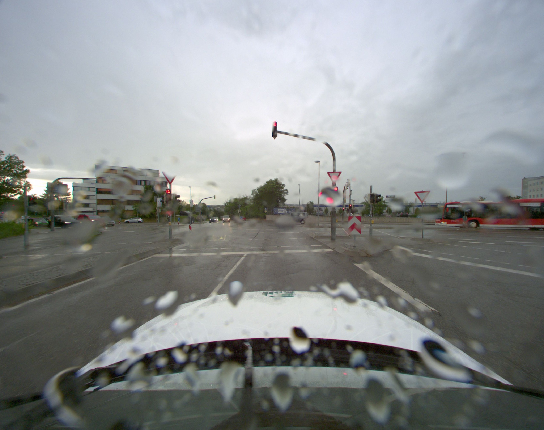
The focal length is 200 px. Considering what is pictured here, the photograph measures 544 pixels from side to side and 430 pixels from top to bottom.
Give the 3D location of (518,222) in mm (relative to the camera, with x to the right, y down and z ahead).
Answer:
(25063, 866, 20993)

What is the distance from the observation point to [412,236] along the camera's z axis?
14651 millimetres

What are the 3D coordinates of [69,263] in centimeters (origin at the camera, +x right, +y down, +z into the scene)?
(-710, 169, 701)

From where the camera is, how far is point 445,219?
2340cm

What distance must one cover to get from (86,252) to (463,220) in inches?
1276

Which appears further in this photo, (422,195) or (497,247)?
(422,195)

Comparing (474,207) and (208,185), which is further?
(474,207)

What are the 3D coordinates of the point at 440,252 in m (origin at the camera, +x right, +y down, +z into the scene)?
(6.81, 1.57, 8.44)

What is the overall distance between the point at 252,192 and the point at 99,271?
195 ft

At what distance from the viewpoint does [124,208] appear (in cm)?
6296

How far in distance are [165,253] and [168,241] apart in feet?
14.5

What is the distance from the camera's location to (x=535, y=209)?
22.1 meters

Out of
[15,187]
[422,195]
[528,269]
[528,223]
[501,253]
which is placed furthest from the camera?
[15,187]

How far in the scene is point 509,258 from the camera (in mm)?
7591

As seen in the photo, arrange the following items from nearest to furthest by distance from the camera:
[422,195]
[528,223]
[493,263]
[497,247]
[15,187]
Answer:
1. [493,263]
2. [497,247]
3. [422,195]
4. [528,223]
5. [15,187]

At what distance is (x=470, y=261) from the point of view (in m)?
6.99

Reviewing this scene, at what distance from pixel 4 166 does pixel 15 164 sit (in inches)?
142

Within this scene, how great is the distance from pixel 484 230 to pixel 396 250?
19.5 m

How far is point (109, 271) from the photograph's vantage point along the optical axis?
5714 millimetres

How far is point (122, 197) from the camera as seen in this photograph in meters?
62.7

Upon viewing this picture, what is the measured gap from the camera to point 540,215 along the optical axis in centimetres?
2044

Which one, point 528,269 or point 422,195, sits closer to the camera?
point 528,269

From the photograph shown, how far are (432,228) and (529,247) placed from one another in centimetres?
1125
